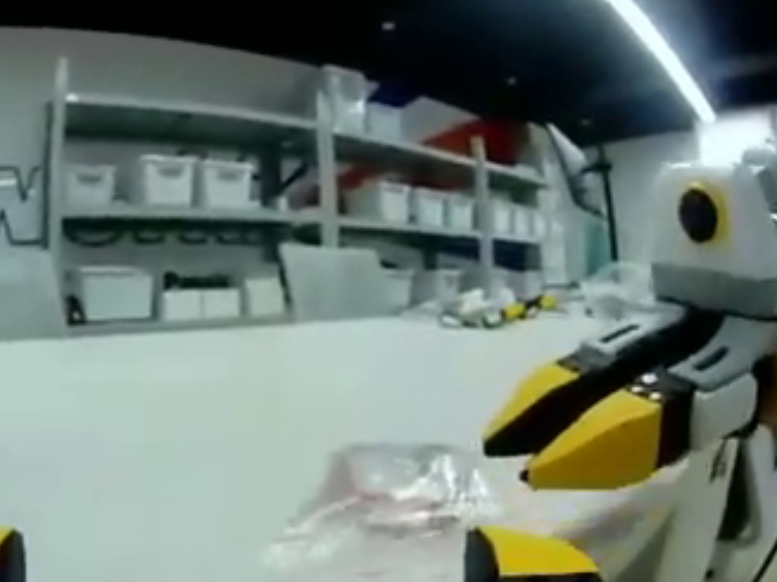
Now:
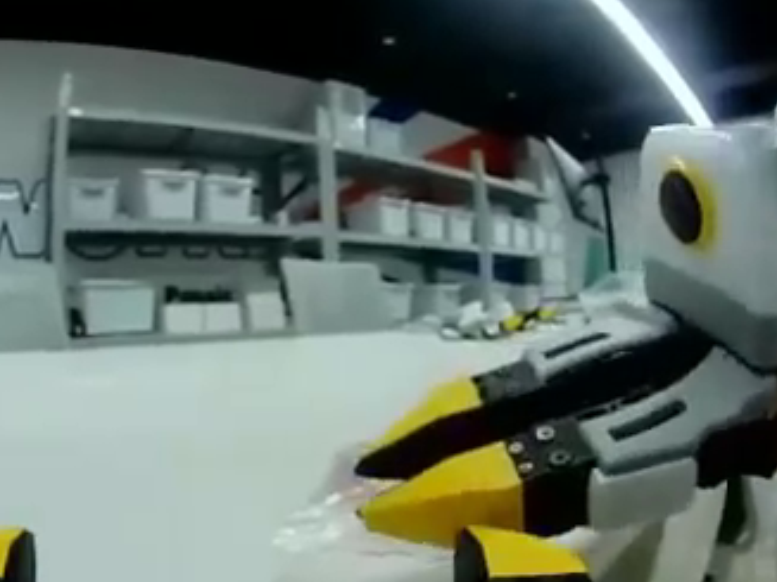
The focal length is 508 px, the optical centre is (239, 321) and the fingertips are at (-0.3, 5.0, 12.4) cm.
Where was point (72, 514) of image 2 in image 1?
[65, 511]
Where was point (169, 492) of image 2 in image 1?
[162, 495]
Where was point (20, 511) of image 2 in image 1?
[11, 511]
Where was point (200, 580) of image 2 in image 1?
out of view
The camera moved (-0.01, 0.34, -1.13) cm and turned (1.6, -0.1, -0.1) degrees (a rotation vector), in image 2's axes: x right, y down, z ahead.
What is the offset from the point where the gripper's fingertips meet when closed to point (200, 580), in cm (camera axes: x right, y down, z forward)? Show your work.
Match in image 1: out of view, so can't triangulate
Depth by eye: about 16.4 cm
Right of the camera: about -1.4 cm
Down from the camera: about 9.3 cm
From the fingertips = (right, down, depth) - fingertips = (-1.4, 9.3, 16.4) - (-0.3, 5.0, 12.4) = (-1.1, 4.3, 4.0) cm
Between the fingers? no
